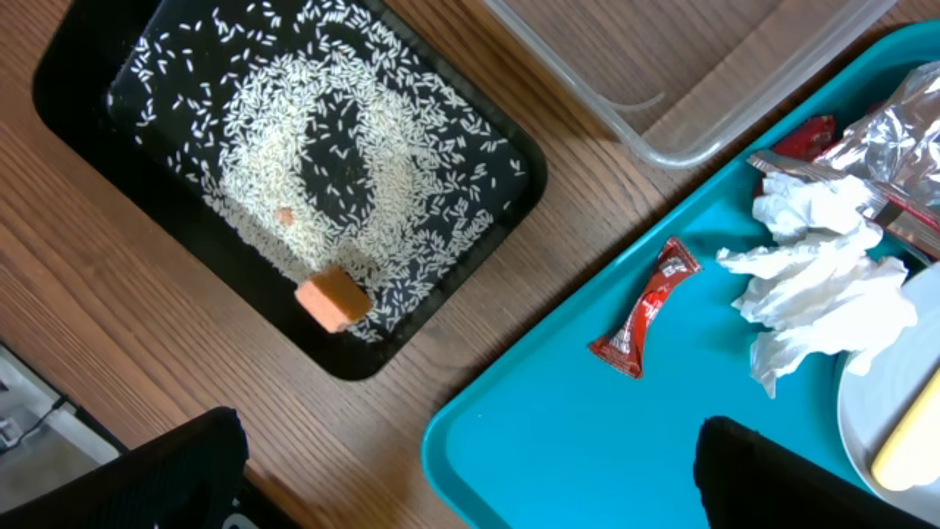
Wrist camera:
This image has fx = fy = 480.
how much further forward from the fingertips to the small red packet at [619, 350]
Use millimeters. The small red packet at [619, 350] is 168 millimetres ahead.
In this image, how far are the gripper's fingertips from the orange cube at [331, 296] (millimeters)? Close to 212 millimetres.
Should the end effector go left or right so it's aligned with the small red packet at [619, 350]? I'm going with right.
